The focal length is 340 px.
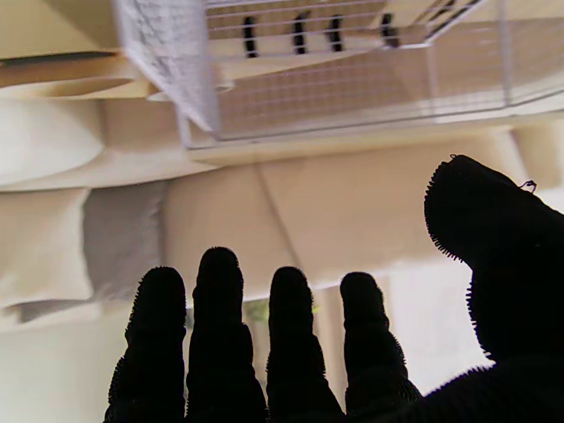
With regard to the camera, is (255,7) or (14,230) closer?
(255,7)

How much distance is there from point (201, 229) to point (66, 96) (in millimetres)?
279

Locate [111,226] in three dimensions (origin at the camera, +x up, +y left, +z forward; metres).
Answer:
(-0.024, 0.264, 0.566)

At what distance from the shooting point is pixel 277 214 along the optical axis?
0.55m

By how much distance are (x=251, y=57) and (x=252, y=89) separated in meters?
0.05

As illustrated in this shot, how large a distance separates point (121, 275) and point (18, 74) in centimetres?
32.3

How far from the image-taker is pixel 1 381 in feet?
1.87

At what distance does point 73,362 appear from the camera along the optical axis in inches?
22.92

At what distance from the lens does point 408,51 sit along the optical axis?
52.6 centimetres

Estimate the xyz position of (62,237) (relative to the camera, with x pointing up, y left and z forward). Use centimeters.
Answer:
(-3.9, 33.1, 55.9)

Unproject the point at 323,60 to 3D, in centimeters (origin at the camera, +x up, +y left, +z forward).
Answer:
(23.5, -6.6, 52.9)

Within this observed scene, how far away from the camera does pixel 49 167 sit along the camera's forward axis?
550 mm

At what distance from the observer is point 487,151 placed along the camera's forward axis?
54.6 centimetres

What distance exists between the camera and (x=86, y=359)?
1.916 feet

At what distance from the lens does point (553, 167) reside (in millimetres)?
547

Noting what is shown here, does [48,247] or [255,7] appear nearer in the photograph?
[255,7]

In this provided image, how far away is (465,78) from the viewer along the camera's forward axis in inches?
20.76

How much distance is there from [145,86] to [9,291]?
368 mm

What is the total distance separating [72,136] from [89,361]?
35.8cm

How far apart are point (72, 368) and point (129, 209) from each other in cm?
27.2
